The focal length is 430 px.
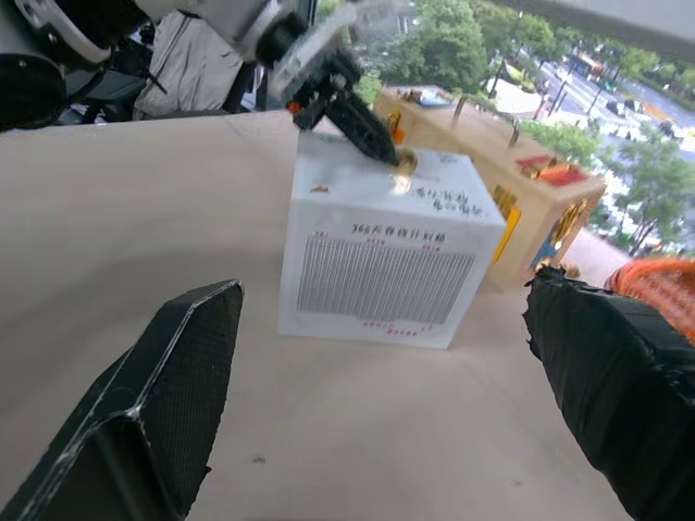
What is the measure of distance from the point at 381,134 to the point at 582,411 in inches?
11.26

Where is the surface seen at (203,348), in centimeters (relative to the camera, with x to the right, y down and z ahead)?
(-2.6, 1.6, 7.9)

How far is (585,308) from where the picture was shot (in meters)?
0.080

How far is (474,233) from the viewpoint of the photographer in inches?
12.40

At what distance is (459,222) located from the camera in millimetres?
309

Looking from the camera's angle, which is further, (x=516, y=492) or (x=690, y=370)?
(x=516, y=492)

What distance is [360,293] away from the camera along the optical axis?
1.131 ft

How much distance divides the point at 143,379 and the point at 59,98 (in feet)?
0.993

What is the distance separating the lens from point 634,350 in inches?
2.66

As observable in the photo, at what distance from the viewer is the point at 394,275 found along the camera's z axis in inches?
13.17

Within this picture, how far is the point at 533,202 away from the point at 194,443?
1.321ft

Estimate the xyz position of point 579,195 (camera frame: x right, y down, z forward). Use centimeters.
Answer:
(22.2, -6.3, 41.3)

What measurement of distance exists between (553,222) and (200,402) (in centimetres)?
40.9

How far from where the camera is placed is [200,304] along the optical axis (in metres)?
0.079

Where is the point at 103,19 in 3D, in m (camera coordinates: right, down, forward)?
(-0.158, -0.157, 0.274)

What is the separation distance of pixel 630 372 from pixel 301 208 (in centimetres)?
24.8

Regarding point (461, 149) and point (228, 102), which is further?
point (228, 102)

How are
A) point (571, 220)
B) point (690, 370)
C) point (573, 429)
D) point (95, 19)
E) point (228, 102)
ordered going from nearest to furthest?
1. point (690, 370)
2. point (573, 429)
3. point (95, 19)
4. point (571, 220)
5. point (228, 102)

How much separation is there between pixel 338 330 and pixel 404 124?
0.933 ft

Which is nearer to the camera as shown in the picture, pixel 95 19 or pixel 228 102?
pixel 95 19

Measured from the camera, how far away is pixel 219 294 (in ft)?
0.288

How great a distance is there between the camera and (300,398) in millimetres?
342

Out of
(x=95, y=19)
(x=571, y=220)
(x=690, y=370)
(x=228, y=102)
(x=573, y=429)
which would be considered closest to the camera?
(x=690, y=370)
